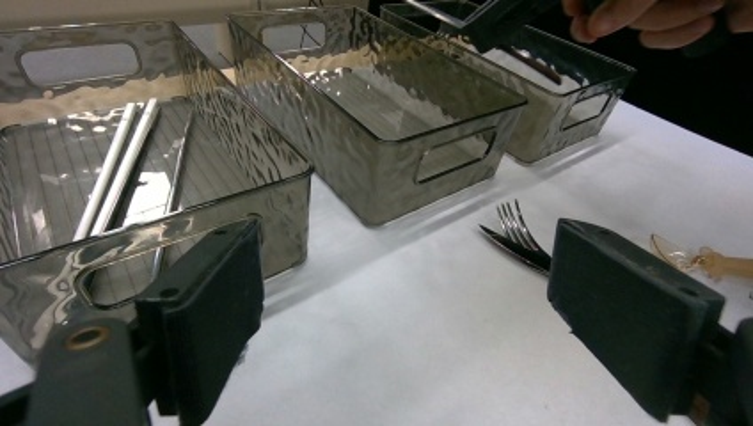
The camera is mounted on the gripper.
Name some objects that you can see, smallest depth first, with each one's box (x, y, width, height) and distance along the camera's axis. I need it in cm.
1. white chopstick: [73, 103, 64, 138]; 26.9 cm
2. thin metal straw: [151, 110, 43, 170]; 27.7 cm
3. silver metal fork: [480, 201, 71, 74]; 29.9 cm
4. white chopstick: [89, 98, 69, 138]; 30.1 cm
5. clear gray plastic bin: [0, 21, 313, 341]; 32.2 cm
6. clear gray plastic bin: [229, 7, 297, 218]; 40.6 cm
7. clear gray plastic bin: [380, 0, 254, 163]; 42.7 cm

